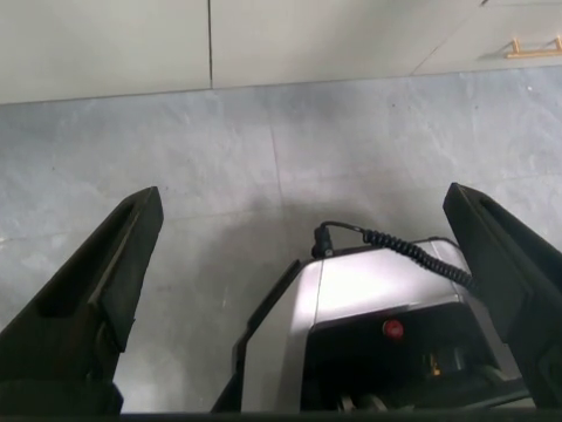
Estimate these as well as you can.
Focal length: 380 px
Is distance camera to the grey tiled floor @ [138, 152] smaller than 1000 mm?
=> Yes.
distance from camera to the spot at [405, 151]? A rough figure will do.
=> Approximately 876 mm.
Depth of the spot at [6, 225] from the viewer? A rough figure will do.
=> The camera is 706 mm from the spot at [6, 225].
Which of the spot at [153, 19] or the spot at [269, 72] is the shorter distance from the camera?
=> The closer one is the spot at [153, 19].
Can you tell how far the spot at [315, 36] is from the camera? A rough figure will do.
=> The camera is 623 mm from the spot at [315, 36].
